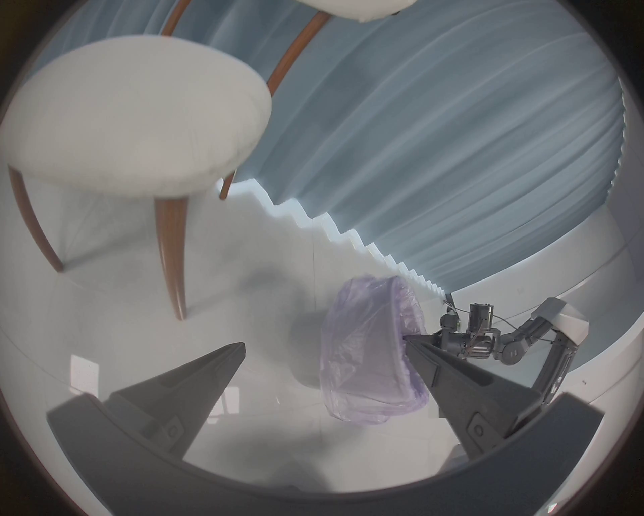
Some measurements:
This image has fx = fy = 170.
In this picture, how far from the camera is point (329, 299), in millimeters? 701 mm.
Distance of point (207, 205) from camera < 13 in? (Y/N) N.
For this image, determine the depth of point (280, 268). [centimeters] 61.3 cm.
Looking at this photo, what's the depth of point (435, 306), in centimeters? 163.6 cm.
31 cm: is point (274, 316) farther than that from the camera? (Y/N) Y.
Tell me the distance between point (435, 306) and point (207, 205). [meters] 2.085 m.
